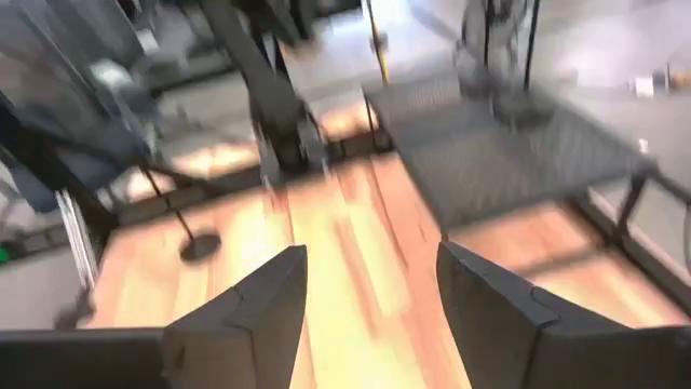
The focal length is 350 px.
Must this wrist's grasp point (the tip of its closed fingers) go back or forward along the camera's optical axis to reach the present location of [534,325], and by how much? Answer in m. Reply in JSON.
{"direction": "back", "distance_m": 0.048}

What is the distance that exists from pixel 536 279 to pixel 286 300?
424 millimetres

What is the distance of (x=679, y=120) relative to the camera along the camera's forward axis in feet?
5.667

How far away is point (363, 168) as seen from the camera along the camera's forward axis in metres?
0.634

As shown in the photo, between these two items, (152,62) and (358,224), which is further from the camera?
(152,62)

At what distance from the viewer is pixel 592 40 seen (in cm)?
247.1

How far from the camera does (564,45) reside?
250.0 cm

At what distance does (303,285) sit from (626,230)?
1.515 ft

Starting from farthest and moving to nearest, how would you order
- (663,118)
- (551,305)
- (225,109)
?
(225,109)
(663,118)
(551,305)

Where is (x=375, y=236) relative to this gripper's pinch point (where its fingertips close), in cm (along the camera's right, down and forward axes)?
(3.8, 4.0, 40.7)

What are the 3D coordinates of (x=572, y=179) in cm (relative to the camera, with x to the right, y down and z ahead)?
(22.5, -1.6, 33.9)

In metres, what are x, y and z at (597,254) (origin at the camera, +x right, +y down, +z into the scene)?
(0.310, 0.071, 0.421)

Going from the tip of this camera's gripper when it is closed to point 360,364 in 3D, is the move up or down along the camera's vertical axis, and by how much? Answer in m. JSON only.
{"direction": "down", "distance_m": 0.169}

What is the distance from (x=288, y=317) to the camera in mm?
79

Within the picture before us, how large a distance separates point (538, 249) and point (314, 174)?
37.9 centimetres

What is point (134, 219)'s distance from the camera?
2.106 feet

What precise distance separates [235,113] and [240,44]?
7.890ft

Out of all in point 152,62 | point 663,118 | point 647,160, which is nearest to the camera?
point 647,160

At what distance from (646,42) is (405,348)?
116.56 inches

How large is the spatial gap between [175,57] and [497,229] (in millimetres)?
1065

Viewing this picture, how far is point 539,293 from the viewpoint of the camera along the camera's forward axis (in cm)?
7.1

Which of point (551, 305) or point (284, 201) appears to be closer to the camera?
point (551, 305)

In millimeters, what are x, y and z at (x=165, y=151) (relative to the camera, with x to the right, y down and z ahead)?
(-1302, -327, 2572)

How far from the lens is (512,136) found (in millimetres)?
404

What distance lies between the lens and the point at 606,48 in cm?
234.9

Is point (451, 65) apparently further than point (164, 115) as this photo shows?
No

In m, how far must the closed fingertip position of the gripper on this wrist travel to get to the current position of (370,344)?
0.332
